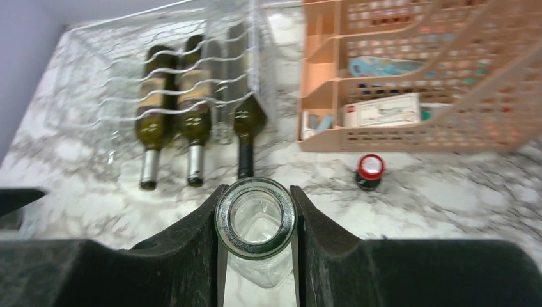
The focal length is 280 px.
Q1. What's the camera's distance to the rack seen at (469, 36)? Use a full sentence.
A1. The distance between the lens and the rack seen at (469, 36) is 31.3 centimeters.

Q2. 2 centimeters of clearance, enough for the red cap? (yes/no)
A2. No.

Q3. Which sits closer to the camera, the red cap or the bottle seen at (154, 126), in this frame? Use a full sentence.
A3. Of the bottle seen at (154, 126) and the red cap, the one nearer the lens is the red cap.

